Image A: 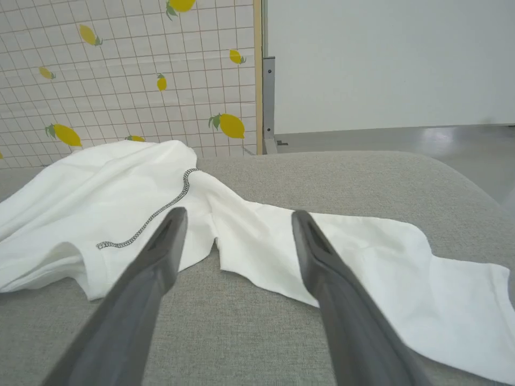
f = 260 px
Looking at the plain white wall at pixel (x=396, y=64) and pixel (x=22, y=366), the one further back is the plain white wall at pixel (x=396, y=64).
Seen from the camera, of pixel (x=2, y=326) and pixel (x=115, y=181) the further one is pixel (x=115, y=181).
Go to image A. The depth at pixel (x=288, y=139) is 116 cm.
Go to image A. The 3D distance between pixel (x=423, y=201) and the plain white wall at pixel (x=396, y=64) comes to 84 cm.
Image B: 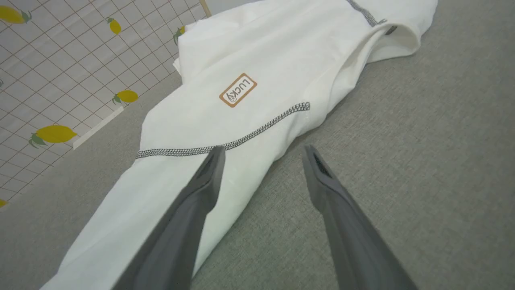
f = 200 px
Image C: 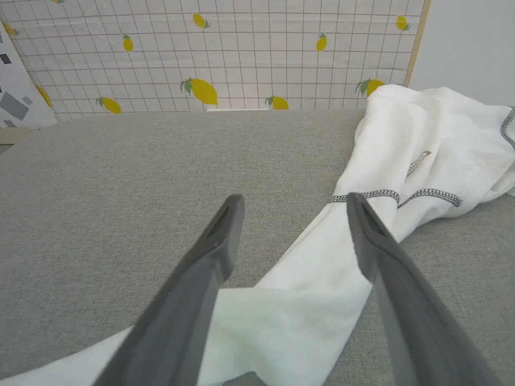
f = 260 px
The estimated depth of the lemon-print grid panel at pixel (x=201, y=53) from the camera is 82 cm.
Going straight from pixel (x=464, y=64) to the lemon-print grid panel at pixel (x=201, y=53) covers 98 cm.
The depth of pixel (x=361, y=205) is 9 cm.
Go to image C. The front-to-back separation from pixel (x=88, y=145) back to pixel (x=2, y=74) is 55 cm.
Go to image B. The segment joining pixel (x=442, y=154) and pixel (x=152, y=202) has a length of 23 cm.
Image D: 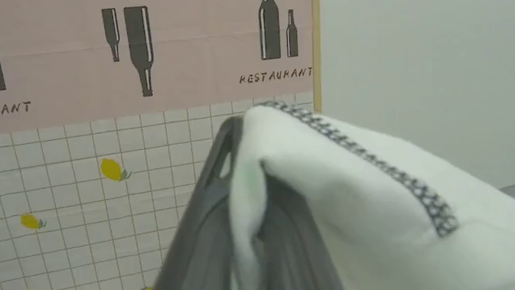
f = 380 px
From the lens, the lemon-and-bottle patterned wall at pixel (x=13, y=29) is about 63 cm away.
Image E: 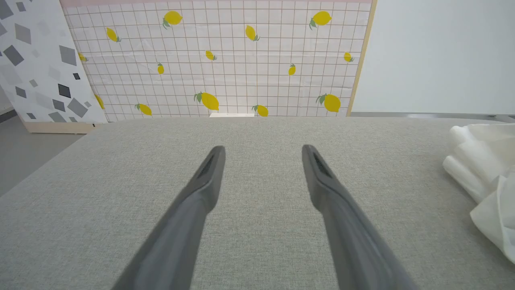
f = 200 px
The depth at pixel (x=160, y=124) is 43 cm.
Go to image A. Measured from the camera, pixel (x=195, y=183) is 32 cm away.
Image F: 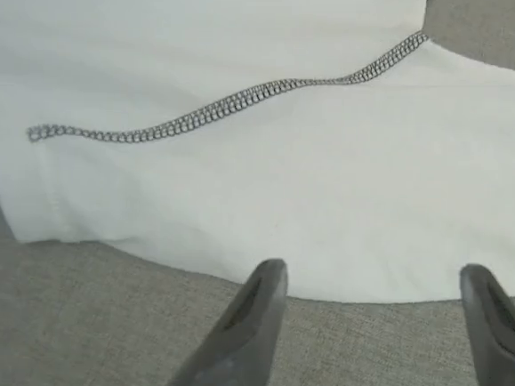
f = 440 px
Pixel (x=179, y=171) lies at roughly 20 cm from the camera.
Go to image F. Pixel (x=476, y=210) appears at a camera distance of 17 cm.
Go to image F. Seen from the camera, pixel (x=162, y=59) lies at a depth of 23 cm.
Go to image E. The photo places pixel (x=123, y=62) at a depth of 88 cm.
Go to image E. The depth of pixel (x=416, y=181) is 26 cm.
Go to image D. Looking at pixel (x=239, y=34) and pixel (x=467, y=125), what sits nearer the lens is pixel (x=239, y=34).
